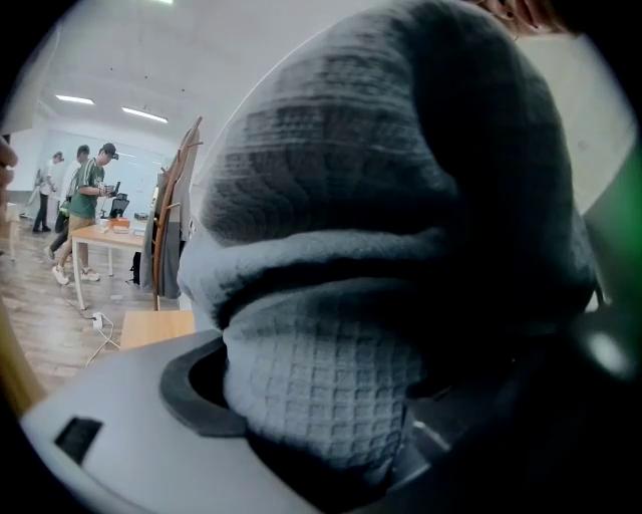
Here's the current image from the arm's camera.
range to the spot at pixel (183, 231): 29.2 in.
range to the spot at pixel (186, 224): 29.8 in.
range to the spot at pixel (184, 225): 29.2 in.
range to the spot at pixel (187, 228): 30.4 in.
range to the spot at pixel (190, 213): 30.7 in.
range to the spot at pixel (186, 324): 16.7 in.
